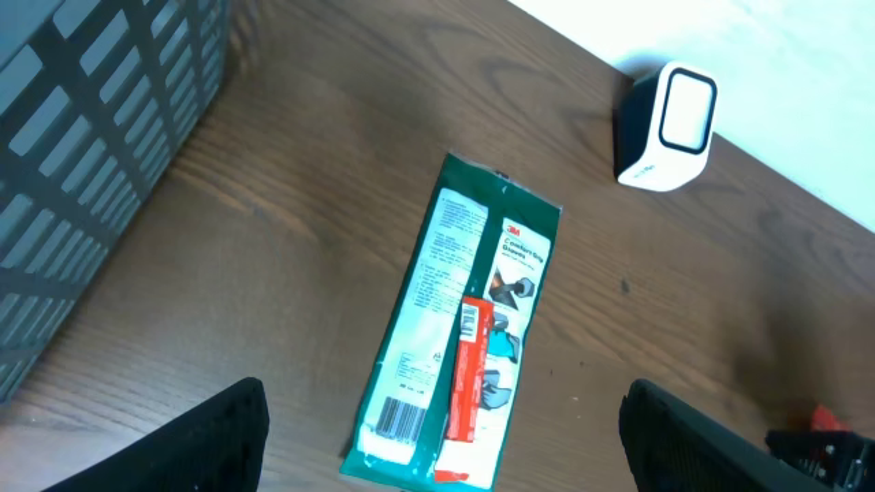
**Question:** Which way do you shift the gripper sideways to narrow the gap between it and the white barcode label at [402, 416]?
**Answer:** Left.

**Question:** Judging by the photo, are the gripper fingertips left of the green pack or right of it?
**Answer:** Left.

**Question:** If the robot picked up the green pack and carried it over to the white barcode label, would it move up or down in the image?
**Answer:** Down.

